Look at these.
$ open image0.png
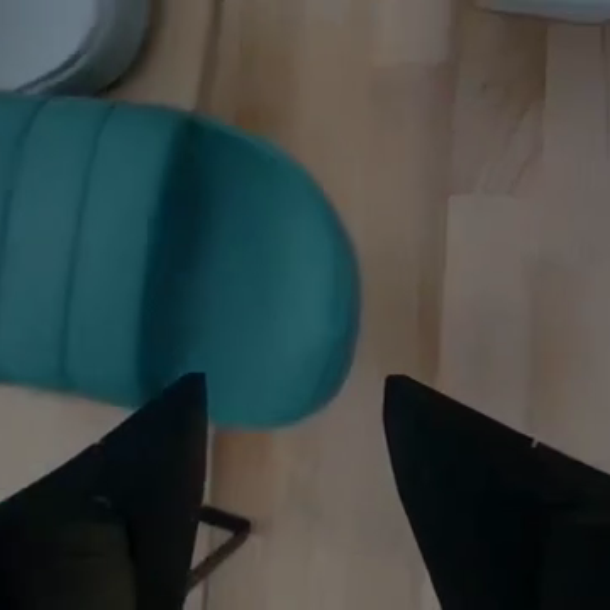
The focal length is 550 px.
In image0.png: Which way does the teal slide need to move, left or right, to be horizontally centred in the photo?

right

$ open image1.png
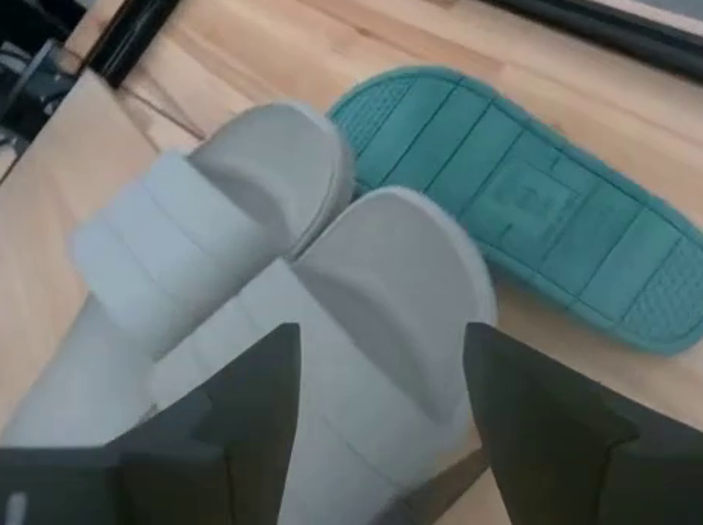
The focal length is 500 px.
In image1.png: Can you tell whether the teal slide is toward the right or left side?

right

